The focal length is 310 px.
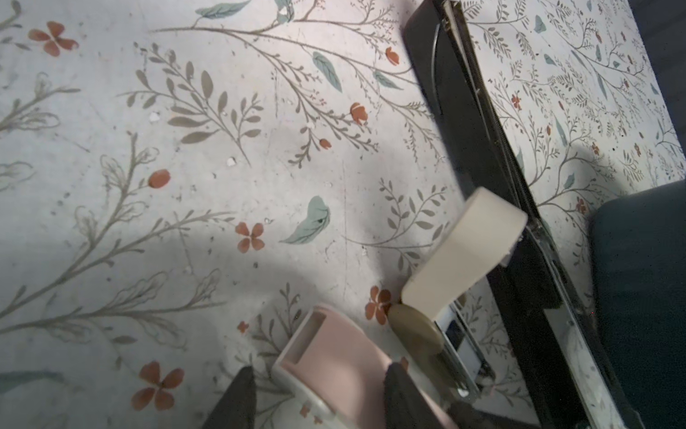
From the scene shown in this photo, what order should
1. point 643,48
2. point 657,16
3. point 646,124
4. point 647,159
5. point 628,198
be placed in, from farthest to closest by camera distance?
point 657,16, point 643,48, point 646,124, point 647,159, point 628,198

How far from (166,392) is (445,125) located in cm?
19.0

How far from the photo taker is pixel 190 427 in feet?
0.319

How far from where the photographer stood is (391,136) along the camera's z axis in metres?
0.177

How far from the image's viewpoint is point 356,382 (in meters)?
0.098

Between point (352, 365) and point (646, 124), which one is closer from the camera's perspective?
point (352, 365)

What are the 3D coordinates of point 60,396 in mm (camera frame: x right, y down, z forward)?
(-80, 48, 82)

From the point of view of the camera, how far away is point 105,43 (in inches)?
4.14

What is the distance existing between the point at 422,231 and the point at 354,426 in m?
0.104

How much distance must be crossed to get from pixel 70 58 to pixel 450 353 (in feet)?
0.602

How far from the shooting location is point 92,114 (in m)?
0.099

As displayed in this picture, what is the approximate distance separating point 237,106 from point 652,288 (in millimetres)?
293

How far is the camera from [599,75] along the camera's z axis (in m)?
0.400

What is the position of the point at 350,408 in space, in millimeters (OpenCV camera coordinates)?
(2, 54, 94)

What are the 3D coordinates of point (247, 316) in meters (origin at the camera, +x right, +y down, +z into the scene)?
(-0.036, 0.036, 0.114)

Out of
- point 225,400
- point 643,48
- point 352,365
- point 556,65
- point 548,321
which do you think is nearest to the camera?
point 225,400

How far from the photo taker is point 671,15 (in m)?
0.592

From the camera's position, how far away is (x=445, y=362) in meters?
0.144

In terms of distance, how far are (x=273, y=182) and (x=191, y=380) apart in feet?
0.245

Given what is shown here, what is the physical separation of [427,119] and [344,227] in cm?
9.7

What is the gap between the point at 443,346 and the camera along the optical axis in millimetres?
139

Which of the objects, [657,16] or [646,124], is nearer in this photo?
[646,124]

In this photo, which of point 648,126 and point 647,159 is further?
point 648,126
